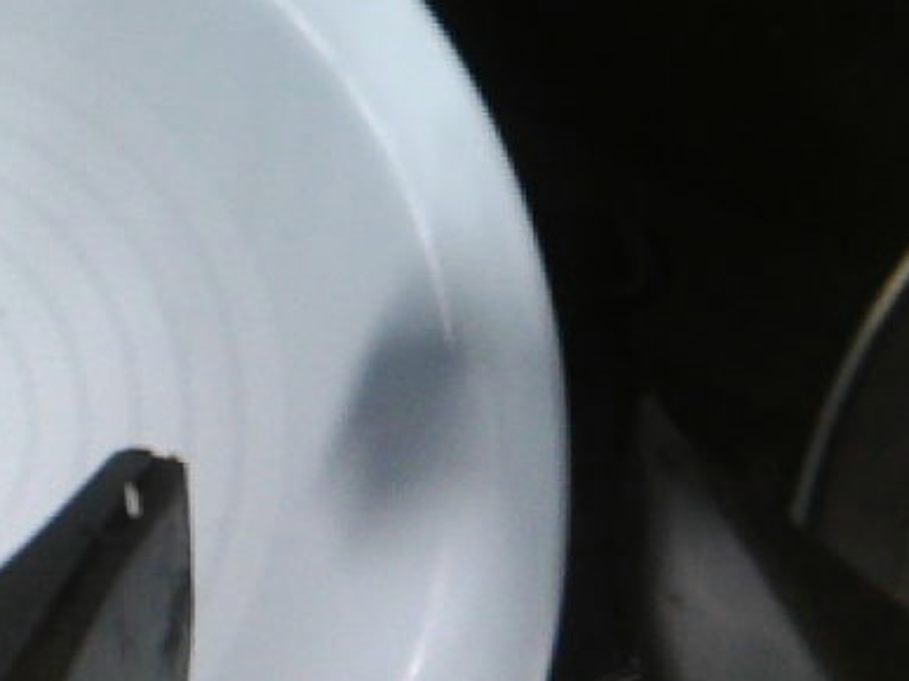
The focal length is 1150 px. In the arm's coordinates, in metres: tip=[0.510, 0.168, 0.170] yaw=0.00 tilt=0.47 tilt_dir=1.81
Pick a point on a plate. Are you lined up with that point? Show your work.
Plate: at (62, 144)
Where the gripper would land: (425, 500)
Offset right in the image ≈ -0.046 m
Offset up in the image ≈ 0.044 m
Image right, in the arm's axes = (cos(yaw), sin(yaw)) = (cos(0.00), sin(0.00)) = (1.000, 0.000)
Image up, in the arm's axes = (-sin(yaw), cos(yaw)) = (0.000, 1.000)
Move = offset right · image right + offset up · image up = -0.046 · (1.000, 0.000) + 0.044 · (0.000, 1.000) = (-0.046, 0.044) m
Goal = tip + move = (0.510, 0.168) + (-0.046, 0.044) = (0.464, 0.212) m
Distance to move = √((-0.046)² + 0.044²) = 0.064 m
Lined up (within 0.02 m)? 0.064 ≥ 0.02, so no
